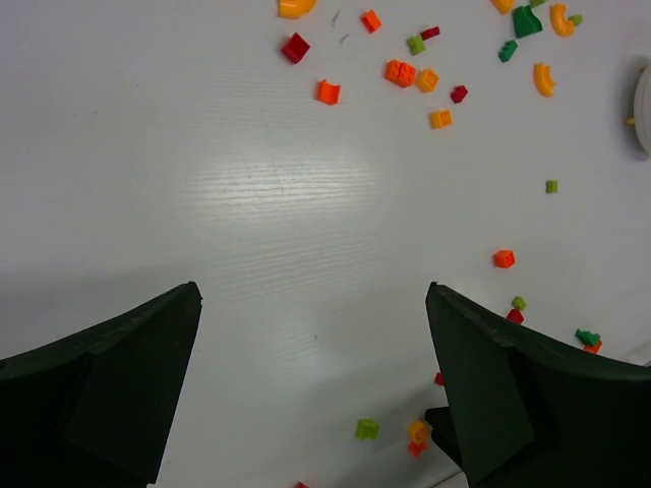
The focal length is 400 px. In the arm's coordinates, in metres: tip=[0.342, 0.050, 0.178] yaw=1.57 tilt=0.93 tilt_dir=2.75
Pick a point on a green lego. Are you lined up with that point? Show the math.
Green lego: pixel (527, 24)
Going straight down, the gripper lands at: (215, 263)
Offset right in the picture ≈ 0.338 m
Offset up in the picture ≈ 0.251 m
Picture right, in the arm's axes = (cos(yaw), sin(yaw)) = (cos(1.57), sin(1.57)) = (0.001, 1.000)
Picture up, in the arm's axes = (-sin(yaw), cos(yaw)) = (-1.000, 0.001)
Move = offset right × picture right + offset up × picture up = 0.338 × (0.001, 1.000) + 0.251 × (-1.000, 0.001) = (-0.251, 0.338) m
Goal = tip + move = (0.342, 0.050) + (-0.251, 0.338) = (0.091, 0.388) m
Distance to move = √((-0.251)² + 0.338²) = 0.421 m
Lined up (within 0.02 m)? 0.421 ≥ 0.02, so no
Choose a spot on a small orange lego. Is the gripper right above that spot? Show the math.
Small orange lego: pixel (371, 20)
Going straight down, the gripper lands at: (215, 263)
Offset right in the picture ≈ 0.134 m
Offset up in the picture ≈ 0.208 m
Picture right, in the arm's axes = (cos(yaw), sin(yaw)) = (cos(1.57), sin(1.57)) = (0.001, 1.000)
Picture up, in the arm's axes = (-sin(yaw), cos(yaw)) = (-1.000, 0.001)
Move = offset right × picture right + offset up × picture up = 0.134 × (0.001, 1.000) + 0.208 × (-1.000, 0.001) = (-0.208, 0.134) m
Goal = tip + move = (0.342, 0.050) + (-0.208, 0.134) = (0.134, 0.184) m
Distance to move = √((-0.208)² + 0.134²) = 0.247 m
Lined up (within 0.02 m)? 0.247 ≥ 0.02, so no
